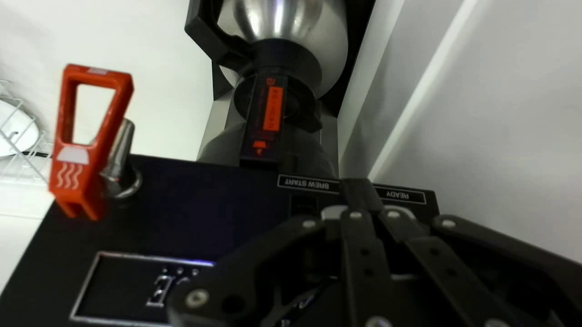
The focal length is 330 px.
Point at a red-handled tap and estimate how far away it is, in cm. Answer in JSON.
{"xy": [93, 145], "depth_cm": 13.9}
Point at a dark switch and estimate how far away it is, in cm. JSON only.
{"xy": [304, 205], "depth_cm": 18.9}
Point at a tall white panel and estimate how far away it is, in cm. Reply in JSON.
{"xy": [482, 114], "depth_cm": 27.8}
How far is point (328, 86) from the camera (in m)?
0.431
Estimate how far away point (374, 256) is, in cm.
9.5
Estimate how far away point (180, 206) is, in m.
0.181
